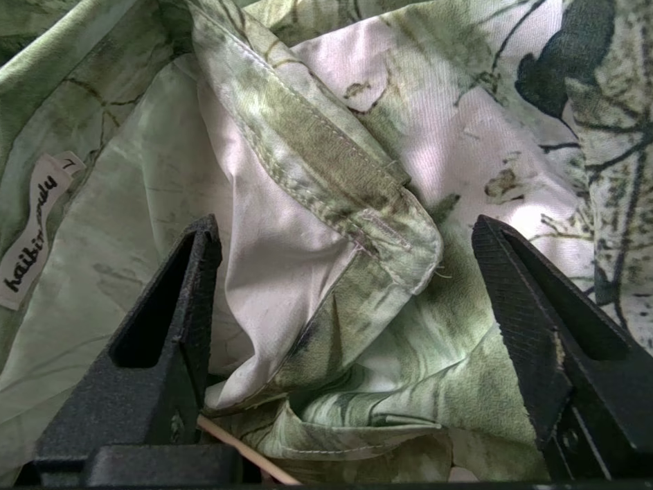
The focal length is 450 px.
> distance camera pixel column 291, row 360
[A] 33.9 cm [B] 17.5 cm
[B] 17.5 cm
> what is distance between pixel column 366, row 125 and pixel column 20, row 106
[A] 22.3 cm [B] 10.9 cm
[B] 10.9 cm
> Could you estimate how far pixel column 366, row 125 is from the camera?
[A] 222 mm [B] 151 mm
[B] 151 mm
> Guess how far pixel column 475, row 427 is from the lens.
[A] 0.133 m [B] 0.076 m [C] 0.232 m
[A] 0.133 m
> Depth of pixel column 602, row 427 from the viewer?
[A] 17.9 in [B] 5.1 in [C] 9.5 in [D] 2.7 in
[D] 2.7 in
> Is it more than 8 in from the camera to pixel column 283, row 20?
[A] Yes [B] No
[B] No
